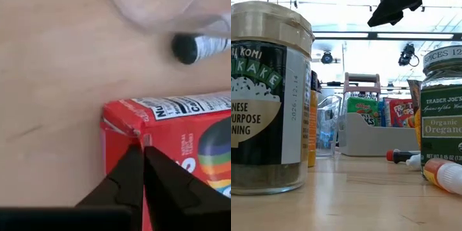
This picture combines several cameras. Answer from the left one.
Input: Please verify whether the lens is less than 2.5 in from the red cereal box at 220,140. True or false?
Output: false
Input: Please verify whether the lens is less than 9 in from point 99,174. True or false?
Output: true
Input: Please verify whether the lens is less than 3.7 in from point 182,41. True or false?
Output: false
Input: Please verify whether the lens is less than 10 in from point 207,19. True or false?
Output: true
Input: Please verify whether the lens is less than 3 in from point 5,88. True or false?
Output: false
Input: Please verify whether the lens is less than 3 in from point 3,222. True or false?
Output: true
